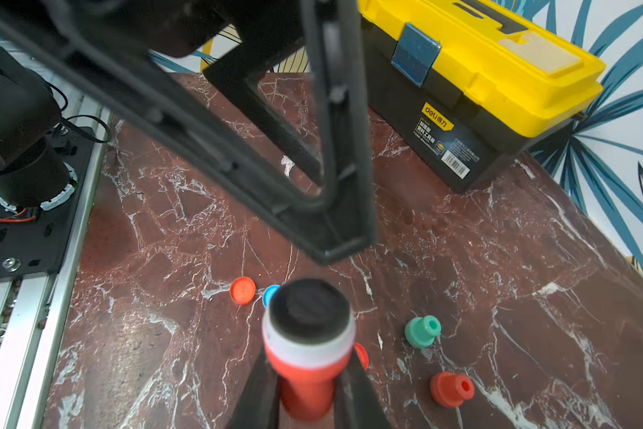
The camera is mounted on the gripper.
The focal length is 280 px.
<question>Say someone nudges the teal-green cylindrical plastic stamp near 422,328 straight toward the middle of the picture. Would it slide left or right?</question>
<answer>left</answer>
<question>Which way should the wrist camera pan, right or left, to push the teal-green cylindrical plastic stamp out of the image soonest?</question>
<answer>left</answer>
<question>Turning the camera which way, right or left, would fail to move the red cap near 452,388 toward the centre of the frame?</question>
<answer>left</answer>
